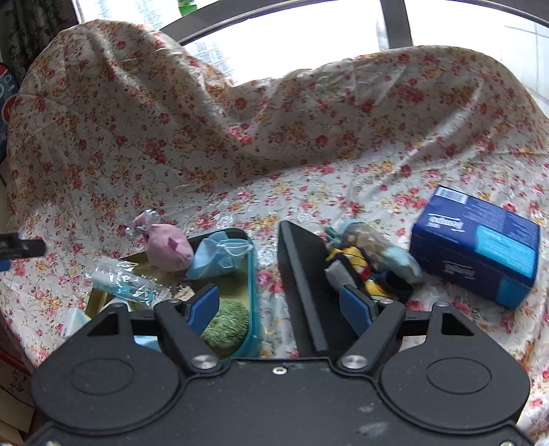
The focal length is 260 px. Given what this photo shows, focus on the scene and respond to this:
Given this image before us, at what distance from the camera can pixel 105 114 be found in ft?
1.342

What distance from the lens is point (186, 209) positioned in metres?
0.489

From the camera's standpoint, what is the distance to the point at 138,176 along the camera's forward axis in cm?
46.1

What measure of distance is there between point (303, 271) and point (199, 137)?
1.278 ft

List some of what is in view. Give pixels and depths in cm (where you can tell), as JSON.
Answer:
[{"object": "gold-bottomed tin tray", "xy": [252, 274], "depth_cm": 29.5}, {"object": "dark blue tissue box", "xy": [477, 245], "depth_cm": 19.3}, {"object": "floral cloth", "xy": [275, 144], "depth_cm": 49.3}, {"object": "window", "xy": [309, 38]}, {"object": "crumpled light-blue face mask", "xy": [220, 259], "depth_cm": 30.3}, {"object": "pink drawstring pouch", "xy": [168, 249], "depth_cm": 30.0}]

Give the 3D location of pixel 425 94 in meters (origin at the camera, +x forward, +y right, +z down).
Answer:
(0.372, 0.267, -0.244)

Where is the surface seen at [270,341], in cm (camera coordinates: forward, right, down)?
(24.9, -1.2, 12.1)

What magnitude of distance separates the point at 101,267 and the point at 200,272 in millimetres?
185

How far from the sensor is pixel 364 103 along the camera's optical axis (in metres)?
0.415

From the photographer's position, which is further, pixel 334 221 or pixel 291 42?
pixel 291 42

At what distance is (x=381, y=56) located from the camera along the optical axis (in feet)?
1.246

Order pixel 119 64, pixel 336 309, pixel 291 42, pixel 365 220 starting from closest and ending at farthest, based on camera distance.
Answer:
pixel 336 309 < pixel 365 220 < pixel 119 64 < pixel 291 42

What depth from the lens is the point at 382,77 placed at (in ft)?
1.283

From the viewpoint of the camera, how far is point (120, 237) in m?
0.446

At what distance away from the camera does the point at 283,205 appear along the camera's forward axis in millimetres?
418

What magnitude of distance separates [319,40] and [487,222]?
64.1 centimetres

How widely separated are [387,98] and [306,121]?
0.163 m

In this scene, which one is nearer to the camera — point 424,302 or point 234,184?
point 424,302
